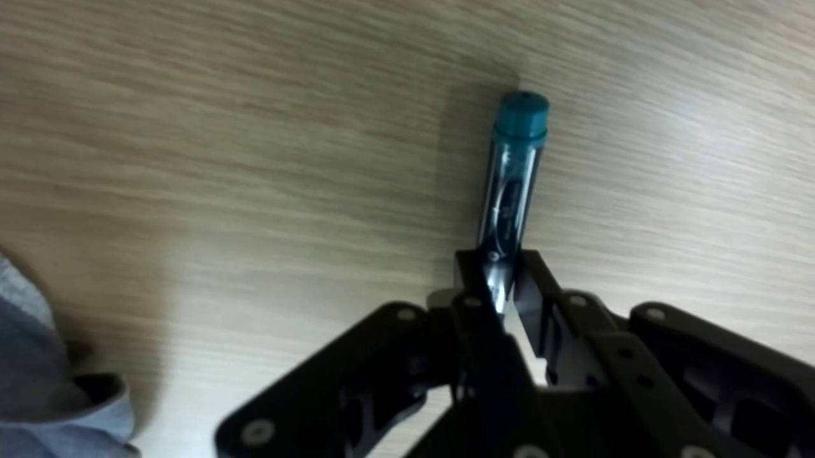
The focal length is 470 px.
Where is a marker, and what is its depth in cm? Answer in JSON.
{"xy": [519, 128], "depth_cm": 12.8}
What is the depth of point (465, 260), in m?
0.158
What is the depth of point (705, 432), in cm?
7.4
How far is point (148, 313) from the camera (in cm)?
17.9
